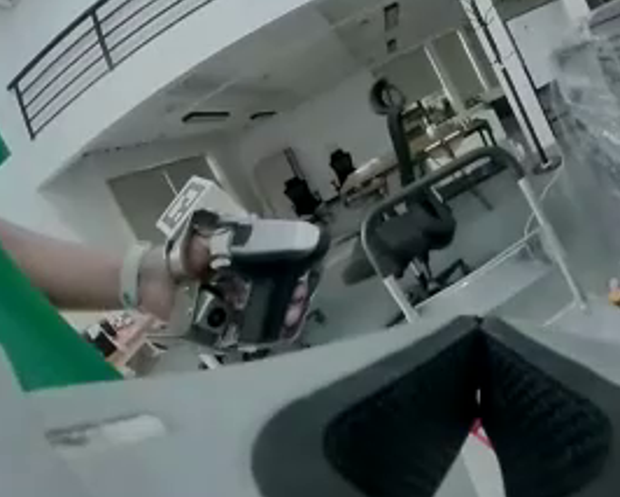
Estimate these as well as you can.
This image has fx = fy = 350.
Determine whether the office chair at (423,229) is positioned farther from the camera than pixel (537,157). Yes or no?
no
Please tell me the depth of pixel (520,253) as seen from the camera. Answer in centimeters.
93.4 cm
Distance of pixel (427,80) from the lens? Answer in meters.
5.513 m
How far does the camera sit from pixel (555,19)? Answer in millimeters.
2498 mm
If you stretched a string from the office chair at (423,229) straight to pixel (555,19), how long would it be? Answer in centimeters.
308.7 cm
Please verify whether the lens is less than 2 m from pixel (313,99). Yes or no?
no
